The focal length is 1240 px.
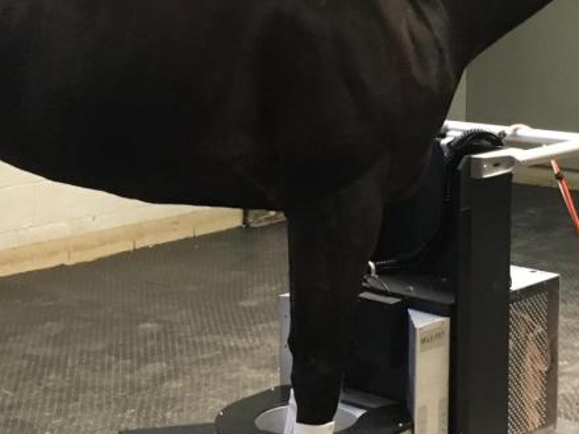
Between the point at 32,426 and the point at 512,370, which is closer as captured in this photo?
the point at 512,370

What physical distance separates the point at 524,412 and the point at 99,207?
3029 millimetres

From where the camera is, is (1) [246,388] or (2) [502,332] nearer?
(2) [502,332]

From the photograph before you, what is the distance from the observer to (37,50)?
215 cm

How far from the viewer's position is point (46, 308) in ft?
15.4

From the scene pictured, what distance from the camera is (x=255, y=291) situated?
4.91 meters

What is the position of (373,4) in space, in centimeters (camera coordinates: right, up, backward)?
(15, 39, -228)

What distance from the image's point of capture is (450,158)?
270 centimetres

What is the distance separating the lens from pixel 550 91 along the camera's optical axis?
720cm

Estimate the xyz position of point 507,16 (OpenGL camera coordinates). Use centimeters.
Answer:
(43, 40, -246)

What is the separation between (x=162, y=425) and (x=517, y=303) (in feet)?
3.78

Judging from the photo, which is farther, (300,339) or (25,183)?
(25,183)

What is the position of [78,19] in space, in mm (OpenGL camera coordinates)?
(-363, 340, -2158)

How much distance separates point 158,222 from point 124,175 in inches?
139

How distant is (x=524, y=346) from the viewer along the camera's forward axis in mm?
2908

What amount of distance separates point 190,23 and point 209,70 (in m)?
0.09

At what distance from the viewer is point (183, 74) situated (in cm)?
221

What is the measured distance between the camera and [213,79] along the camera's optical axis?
2232 mm

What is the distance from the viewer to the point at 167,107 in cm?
223

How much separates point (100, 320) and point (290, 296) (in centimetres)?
205

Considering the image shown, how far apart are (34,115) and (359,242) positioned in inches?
24.9

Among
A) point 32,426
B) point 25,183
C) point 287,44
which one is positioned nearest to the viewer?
point 287,44

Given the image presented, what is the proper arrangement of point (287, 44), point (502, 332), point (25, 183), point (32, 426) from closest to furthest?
1. point (287, 44)
2. point (502, 332)
3. point (32, 426)
4. point (25, 183)
